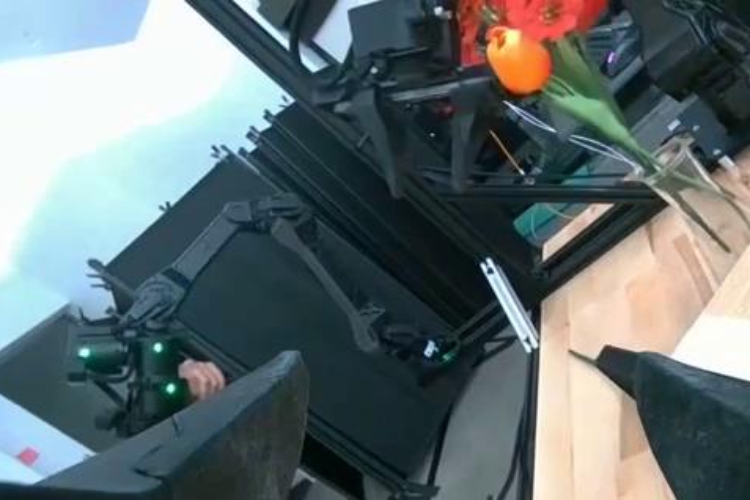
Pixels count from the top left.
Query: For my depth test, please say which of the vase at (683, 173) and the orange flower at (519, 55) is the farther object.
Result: The vase.
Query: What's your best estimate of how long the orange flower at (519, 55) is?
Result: Roughly 5 cm.
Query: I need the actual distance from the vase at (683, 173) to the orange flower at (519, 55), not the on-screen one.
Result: Roughly 17 cm.
